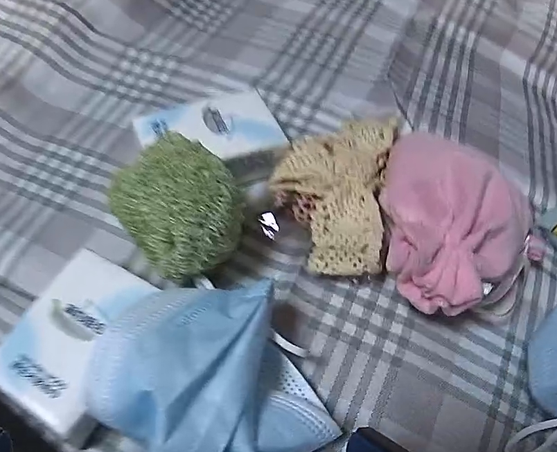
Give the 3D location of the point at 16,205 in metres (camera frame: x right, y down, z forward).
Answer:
(-0.144, -0.015, 0.263)

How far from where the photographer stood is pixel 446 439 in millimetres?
207

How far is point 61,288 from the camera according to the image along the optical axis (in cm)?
20.2

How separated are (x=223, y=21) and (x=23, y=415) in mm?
319

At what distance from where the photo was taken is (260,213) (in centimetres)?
25.1

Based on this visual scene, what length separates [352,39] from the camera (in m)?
0.383

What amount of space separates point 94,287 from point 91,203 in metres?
0.078

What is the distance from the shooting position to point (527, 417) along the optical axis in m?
0.217

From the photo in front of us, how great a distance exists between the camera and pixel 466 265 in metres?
0.211

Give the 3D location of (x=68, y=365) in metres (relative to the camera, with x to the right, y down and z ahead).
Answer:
(-0.080, 0.053, 0.182)

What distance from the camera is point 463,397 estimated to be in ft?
0.720

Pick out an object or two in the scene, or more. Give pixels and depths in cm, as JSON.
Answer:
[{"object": "green pom-pom", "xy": [173, 206], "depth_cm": 20.1}, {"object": "crumpled blue mask", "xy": [197, 381], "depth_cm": 16.5}, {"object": "white tissue pack", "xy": [53, 345], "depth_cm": 18.6}, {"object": "pink pouch", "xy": [447, 227], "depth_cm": 21.9}]

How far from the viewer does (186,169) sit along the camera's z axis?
20.5 centimetres

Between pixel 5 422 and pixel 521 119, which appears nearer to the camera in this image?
pixel 5 422

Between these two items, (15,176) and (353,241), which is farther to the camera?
(15,176)

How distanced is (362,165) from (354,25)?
0.661ft

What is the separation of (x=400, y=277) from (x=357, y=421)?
0.209 feet

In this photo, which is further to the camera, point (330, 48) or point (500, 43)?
point (500, 43)
